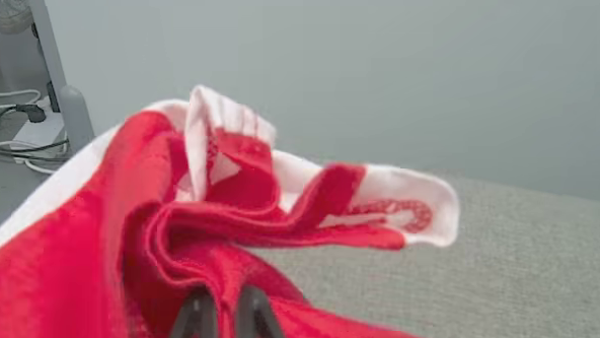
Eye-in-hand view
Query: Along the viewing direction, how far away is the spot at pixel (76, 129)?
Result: Looks like 74.2 cm.
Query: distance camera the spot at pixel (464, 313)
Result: Maybe 22.5 cm.
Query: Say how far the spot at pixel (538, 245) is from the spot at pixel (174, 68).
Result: Roughly 50.2 cm.
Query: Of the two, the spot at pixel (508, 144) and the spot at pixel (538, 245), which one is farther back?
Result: Farther: the spot at pixel (508, 144)
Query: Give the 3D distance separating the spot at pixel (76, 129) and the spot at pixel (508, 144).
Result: ~58.7 cm
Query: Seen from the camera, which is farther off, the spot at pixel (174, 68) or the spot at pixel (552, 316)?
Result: It would be the spot at pixel (174, 68).
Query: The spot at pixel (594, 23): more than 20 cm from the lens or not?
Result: Yes.
